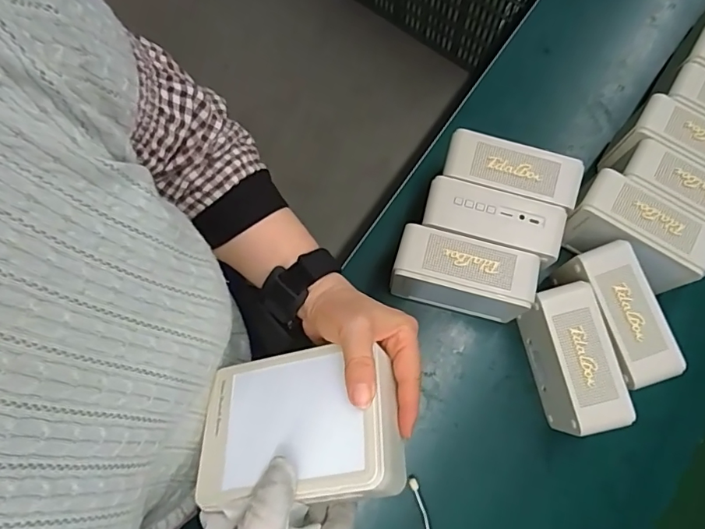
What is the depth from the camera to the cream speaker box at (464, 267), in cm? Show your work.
Edges: (394, 258), (535, 295)
Physical span across the line of sight ≈ 15.4 cm
Span in the image = √((535 − 394)² + (295 − 258)²) = 146 px
Focal length ≈ 490 px
Depth = focal length × physical span / span in the image = 490 × 15.4 / 146 = 51.7 cm
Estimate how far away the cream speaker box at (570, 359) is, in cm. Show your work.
Edges: (548, 289), (597, 433)
Physical span across the line of sight ≈ 15.6 cm
Span in the image = √((597 − 548)² + (433 − 289)²) = 152 px
Depth = focal length × physical span / span in the image = 490 × 15.6 / 152 = 50.3 cm
